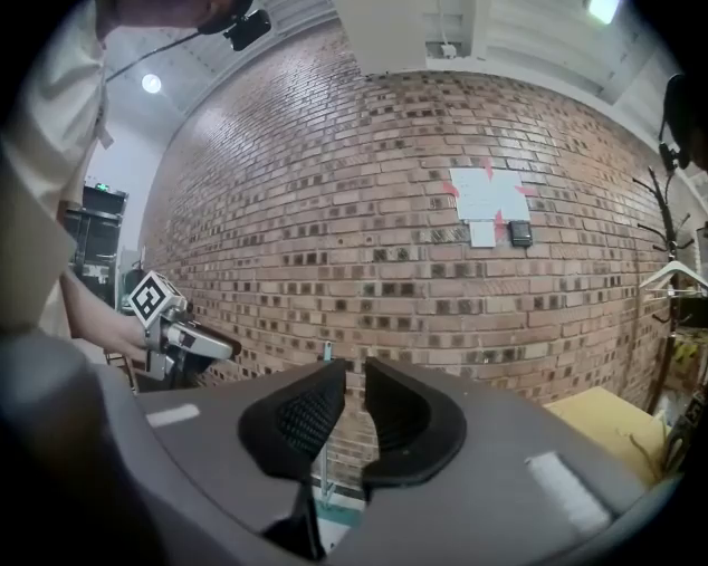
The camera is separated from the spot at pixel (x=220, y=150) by 100.4 centimetres.
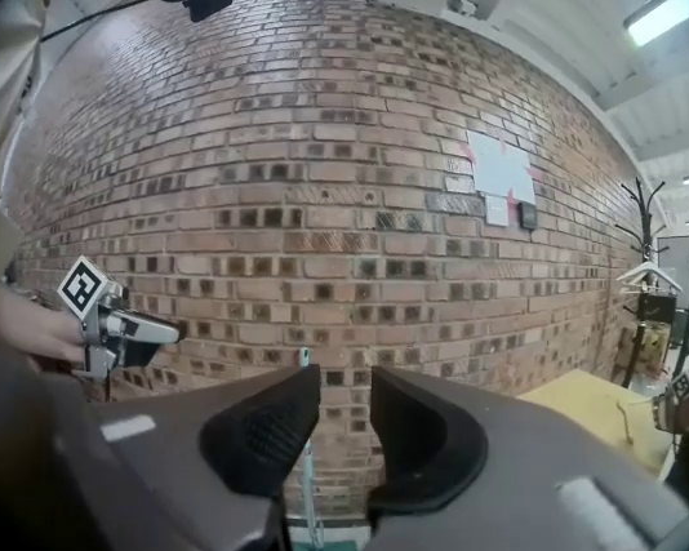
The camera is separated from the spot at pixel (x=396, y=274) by 49.3 centimetres.
